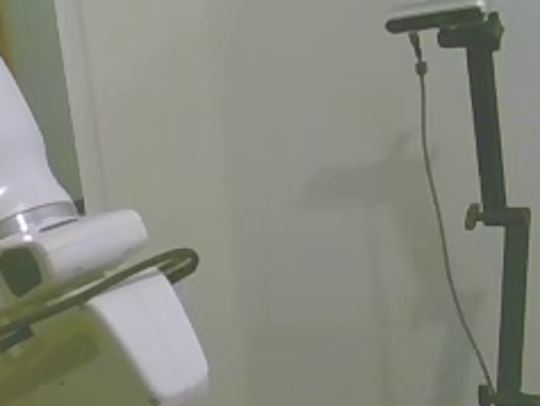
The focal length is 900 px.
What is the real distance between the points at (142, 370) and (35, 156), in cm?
15.0
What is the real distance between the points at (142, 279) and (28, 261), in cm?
5.7
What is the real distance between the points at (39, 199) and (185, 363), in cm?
12.6
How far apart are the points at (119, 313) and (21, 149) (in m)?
0.124
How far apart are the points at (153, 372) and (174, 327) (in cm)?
2.8
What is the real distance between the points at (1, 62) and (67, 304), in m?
0.160
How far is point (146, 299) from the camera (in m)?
0.433
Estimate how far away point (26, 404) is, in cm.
52.1
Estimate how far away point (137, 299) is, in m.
0.431
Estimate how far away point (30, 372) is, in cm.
51.1
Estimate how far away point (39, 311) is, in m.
0.456
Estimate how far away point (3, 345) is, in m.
0.491
